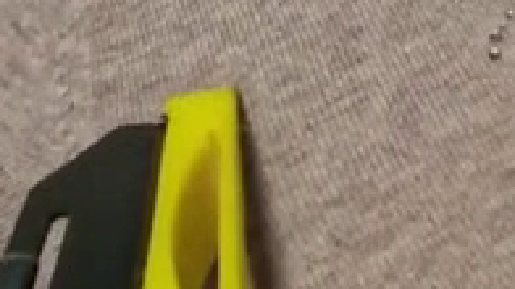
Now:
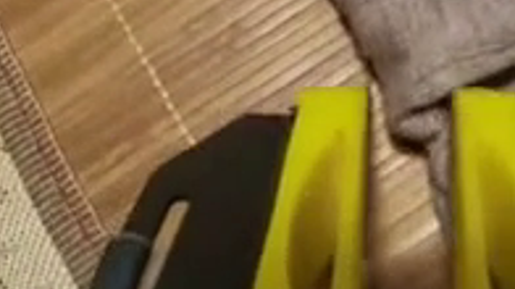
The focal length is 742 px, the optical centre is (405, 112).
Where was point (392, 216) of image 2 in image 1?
out of view
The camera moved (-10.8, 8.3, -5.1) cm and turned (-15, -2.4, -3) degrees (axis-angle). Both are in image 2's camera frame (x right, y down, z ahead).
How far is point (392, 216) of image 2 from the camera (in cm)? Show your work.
Match in image 1: out of view, so can't triangulate
Depth by eye ≈ 22.5 cm
